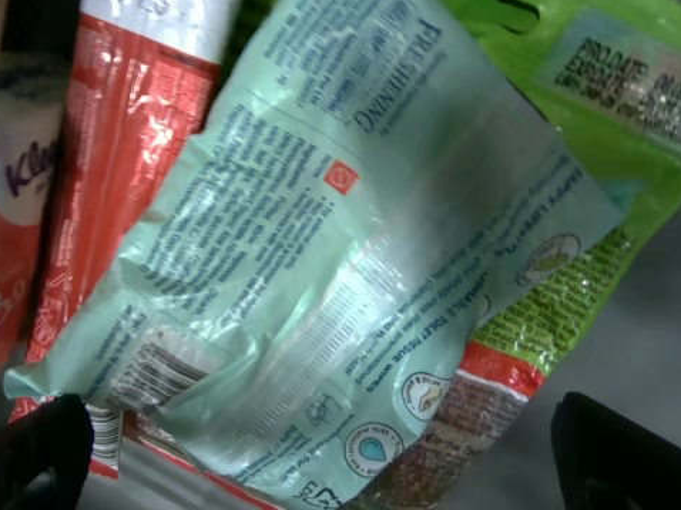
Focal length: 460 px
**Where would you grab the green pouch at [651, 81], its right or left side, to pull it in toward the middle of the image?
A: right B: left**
B

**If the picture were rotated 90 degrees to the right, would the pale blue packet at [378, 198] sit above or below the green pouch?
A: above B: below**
A

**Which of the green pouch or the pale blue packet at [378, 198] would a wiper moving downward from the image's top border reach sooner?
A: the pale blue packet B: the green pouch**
B

